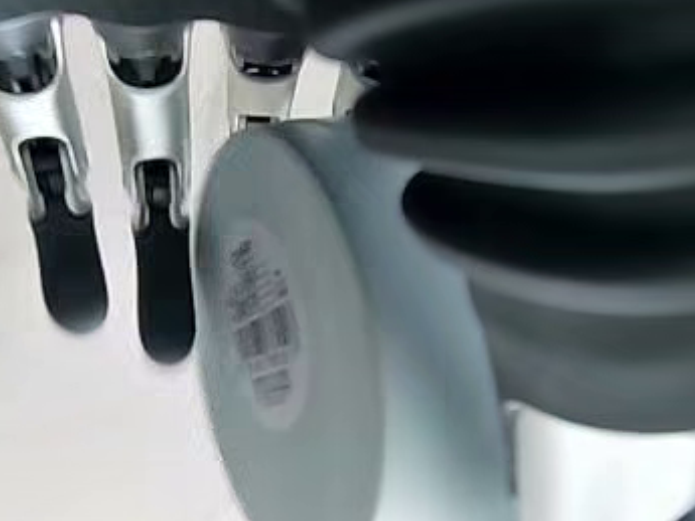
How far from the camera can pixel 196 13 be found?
80 mm

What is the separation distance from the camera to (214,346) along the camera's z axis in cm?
15.5

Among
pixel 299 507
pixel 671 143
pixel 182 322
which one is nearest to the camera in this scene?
pixel 671 143

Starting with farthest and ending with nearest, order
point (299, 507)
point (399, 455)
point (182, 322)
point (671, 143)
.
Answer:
point (182, 322), point (299, 507), point (399, 455), point (671, 143)

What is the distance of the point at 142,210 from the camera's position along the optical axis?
0.15m

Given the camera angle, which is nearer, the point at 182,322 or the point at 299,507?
the point at 299,507

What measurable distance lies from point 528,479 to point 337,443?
3.3 centimetres

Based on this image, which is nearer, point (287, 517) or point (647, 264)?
point (647, 264)

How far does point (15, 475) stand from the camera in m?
0.66

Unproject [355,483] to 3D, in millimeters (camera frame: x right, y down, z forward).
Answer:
(1, 40, 111)

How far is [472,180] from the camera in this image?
0.07 metres

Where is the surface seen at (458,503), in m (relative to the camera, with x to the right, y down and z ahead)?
(0.019, 0.044, 0.112)

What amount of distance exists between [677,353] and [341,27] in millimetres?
46

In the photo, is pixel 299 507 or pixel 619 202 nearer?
pixel 619 202

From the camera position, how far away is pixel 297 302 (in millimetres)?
122

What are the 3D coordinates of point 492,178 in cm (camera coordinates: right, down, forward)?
(1.3, -0.8, 6.5)

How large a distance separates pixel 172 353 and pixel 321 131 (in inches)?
2.73

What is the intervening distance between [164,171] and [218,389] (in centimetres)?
5.5

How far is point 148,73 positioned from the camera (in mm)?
127

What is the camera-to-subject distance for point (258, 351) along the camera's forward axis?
136 mm

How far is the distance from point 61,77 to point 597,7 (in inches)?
3.86

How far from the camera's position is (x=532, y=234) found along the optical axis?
6.8cm

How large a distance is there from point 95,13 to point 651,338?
0.241 feet
